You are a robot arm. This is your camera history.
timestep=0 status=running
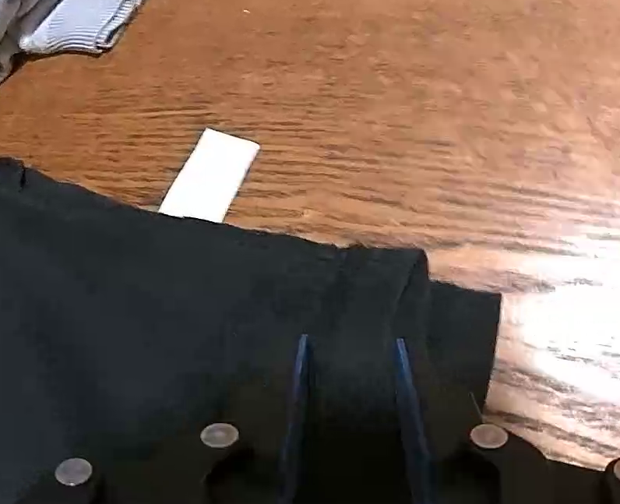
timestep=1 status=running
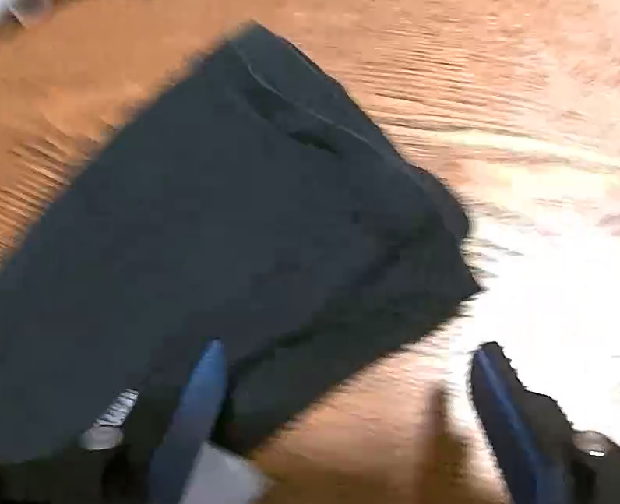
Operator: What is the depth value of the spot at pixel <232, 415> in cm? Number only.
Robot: 17
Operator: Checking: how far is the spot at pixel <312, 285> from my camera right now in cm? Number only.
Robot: 17
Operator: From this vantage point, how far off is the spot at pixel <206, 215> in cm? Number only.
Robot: 19
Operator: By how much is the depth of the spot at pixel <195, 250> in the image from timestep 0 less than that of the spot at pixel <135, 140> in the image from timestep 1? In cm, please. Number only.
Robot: 5
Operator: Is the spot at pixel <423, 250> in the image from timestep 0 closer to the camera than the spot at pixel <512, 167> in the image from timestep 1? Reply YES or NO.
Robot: YES
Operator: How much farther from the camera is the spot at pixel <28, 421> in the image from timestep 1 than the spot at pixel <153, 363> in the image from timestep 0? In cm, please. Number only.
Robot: 3
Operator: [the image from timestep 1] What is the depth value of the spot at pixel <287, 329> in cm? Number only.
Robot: 17
